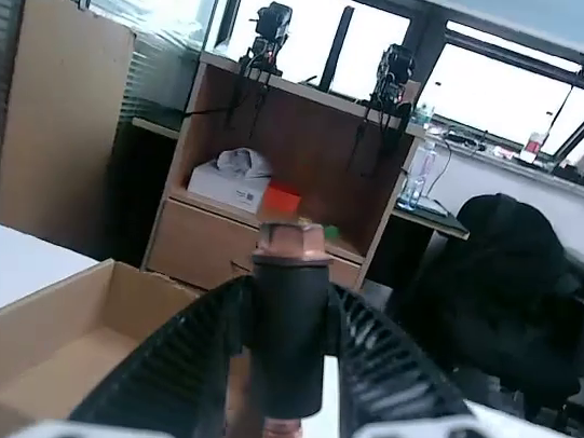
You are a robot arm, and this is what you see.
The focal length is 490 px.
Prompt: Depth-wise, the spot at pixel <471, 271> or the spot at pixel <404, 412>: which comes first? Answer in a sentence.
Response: Weighing the spot at pixel <471, 271> against the spot at pixel <404, 412> for camera distance, the nearer is the spot at pixel <404, 412>.

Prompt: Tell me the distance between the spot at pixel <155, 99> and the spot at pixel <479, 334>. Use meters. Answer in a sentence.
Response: The actual distance between the spot at pixel <155, 99> and the spot at pixel <479, 334> is close to 1.02 metres.

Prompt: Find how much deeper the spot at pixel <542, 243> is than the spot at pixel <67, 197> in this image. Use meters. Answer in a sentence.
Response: The depth gap between the spot at pixel <67, 197> and the farther spot at pixel <542, 243> is 0.38 metres.

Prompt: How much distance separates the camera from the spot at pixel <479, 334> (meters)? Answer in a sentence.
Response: As far as I can tell, the spot at pixel <479, 334> is 1.25 metres from the camera.

